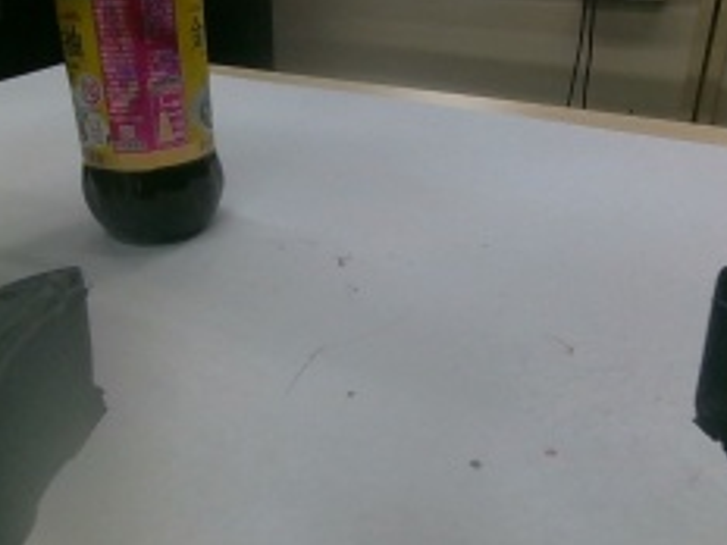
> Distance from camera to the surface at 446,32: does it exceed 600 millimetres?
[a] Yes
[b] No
[a] Yes
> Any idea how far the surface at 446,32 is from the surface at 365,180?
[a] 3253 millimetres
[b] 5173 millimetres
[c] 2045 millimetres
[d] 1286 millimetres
[d] 1286 millimetres
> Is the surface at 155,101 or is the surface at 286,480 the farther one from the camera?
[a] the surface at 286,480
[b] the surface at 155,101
[b] the surface at 155,101
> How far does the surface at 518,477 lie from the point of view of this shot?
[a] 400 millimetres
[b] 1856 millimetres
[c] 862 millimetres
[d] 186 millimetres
[d] 186 millimetres
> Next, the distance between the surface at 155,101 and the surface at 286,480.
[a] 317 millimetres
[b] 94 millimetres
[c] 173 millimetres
[c] 173 millimetres
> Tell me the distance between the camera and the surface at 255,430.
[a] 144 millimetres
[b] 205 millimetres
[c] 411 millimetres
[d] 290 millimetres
[b] 205 millimetres
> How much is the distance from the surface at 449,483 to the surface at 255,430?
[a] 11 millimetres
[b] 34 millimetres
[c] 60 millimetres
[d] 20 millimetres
[c] 60 millimetres
